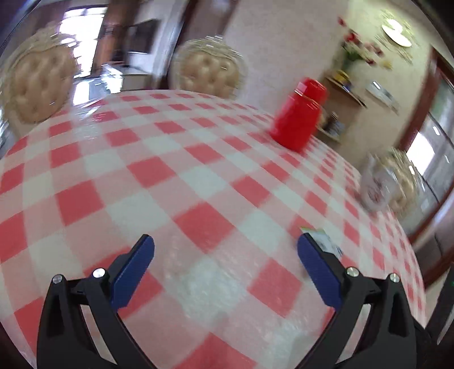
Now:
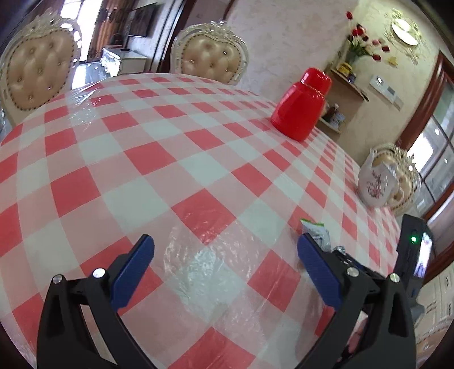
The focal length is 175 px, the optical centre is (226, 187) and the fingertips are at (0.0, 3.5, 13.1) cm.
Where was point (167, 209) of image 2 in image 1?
[169, 220]
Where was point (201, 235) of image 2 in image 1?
[201, 245]
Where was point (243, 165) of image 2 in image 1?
[242, 177]
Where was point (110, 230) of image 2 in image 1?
[113, 238]
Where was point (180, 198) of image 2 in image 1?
[181, 210]
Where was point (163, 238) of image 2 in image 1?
[164, 248]
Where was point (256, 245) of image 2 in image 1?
[256, 254]
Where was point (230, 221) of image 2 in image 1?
[230, 231]
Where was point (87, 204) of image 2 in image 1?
[92, 215]
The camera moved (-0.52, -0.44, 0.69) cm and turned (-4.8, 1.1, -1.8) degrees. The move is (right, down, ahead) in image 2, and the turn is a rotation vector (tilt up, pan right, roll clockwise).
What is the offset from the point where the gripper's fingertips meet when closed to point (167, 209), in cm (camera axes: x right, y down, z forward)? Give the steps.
Match in image 1: (169, 220)
Lens distortion: small
Without the rotation = (169, 220) rotated by (4.8, -1.1, 1.8) degrees = (165, 203)
Parallax in y = 203 − 209 = -6 px, too small to triangulate
Estimated depth ≈ 17.8 cm
Right of the camera ≈ -6.2 cm
Down from the camera ≈ 2.4 cm
Offset = (right, down, depth) − fingertips = (-6.2, 2.4, 17.8) − (0.0, 3.5, 13.1) = (-6.2, -1.1, 4.7) cm
Between the fingers? no
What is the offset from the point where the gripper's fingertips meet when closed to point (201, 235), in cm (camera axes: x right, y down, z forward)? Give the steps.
Match in image 1: (201, 245)
Lens distortion: small
Without the rotation = (201, 245) rotated by (4.8, -1.1, 1.8) degrees = (197, 228)
Parallax in y = 228 − 235 = -7 px, too small to triangulate
Estimated depth ≈ 17.4 cm
Right of the camera ≈ -2.6 cm
Down from the camera ≈ 5.0 cm
Offset = (right, down, depth) − fingertips = (-2.6, 5.0, 17.4) − (0.0, 3.5, 13.1) = (-2.6, 1.5, 4.3) cm
Between the fingers? no
